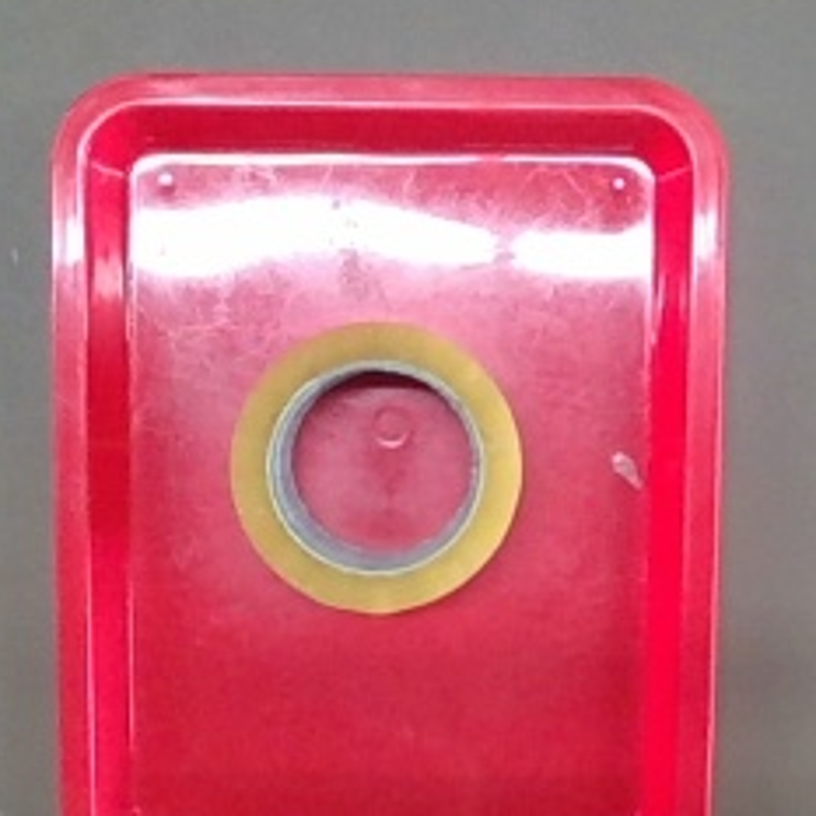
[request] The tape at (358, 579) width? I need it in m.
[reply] The tape at (358, 579) has a width of 0.110 m.
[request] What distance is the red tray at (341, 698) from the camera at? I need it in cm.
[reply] The camera is separated from the red tray at (341, 698) by 57.5 cm.
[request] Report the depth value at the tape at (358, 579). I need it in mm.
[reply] Measured from the camera, the tape at (358, 579) is 524 mm away.
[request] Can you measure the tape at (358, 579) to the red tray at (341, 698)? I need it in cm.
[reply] The distance from the tape at (358, 579) to the red tray at (341, 698) is 7.5 cm.
